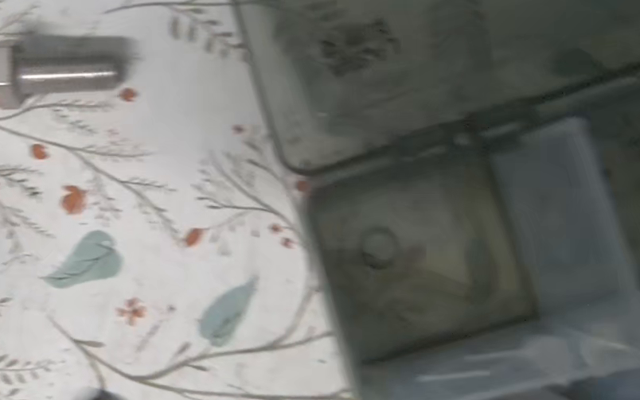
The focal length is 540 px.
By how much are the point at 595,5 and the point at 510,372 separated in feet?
0.446

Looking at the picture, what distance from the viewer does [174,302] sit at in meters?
0.208

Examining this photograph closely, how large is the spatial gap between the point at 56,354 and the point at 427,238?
15.4cm

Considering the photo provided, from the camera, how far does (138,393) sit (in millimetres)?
205

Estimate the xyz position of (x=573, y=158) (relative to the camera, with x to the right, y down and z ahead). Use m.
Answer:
(0.066, -0.011, 0.171)

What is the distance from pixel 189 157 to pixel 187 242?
1.28 inches

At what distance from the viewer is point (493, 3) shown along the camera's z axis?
227 mm

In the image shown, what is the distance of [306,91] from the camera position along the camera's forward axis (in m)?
0.218

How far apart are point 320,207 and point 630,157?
11.1 cm

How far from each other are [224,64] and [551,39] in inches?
4.84

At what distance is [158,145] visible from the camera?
210mm

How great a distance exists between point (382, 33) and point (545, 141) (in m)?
0.072

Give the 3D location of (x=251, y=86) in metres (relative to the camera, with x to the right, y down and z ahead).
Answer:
(-0.030, -0.043, 0.216)

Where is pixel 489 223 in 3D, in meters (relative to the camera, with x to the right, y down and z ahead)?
(0.058, 0.008, 0.223)

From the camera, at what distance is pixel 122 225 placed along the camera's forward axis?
20.7cm

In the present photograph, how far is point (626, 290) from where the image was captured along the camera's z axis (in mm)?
168

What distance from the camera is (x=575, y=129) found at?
168mm

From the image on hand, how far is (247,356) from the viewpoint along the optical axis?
21.1cm
